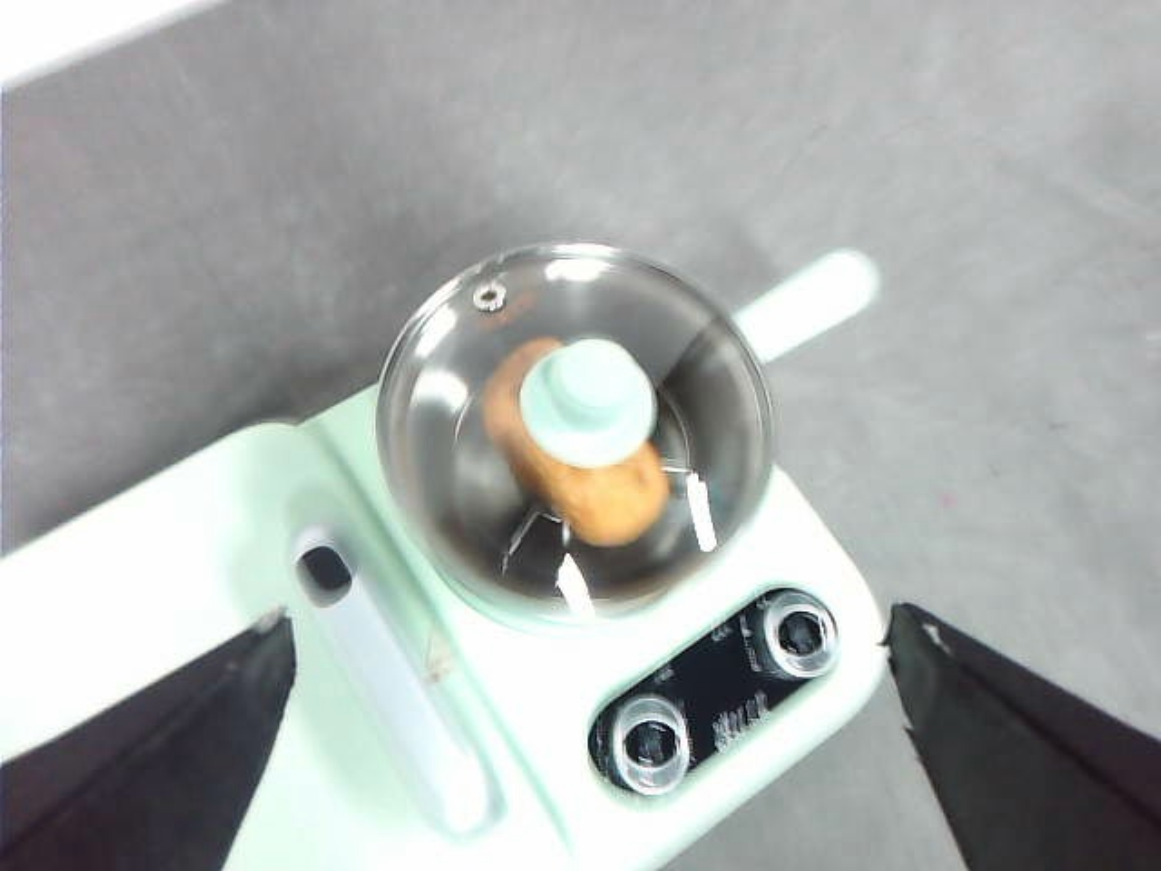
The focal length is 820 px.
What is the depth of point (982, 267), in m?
0.529
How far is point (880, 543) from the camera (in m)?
0.467
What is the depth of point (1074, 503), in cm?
48.5
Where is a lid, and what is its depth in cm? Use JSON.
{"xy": [574, 425], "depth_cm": 28.9}
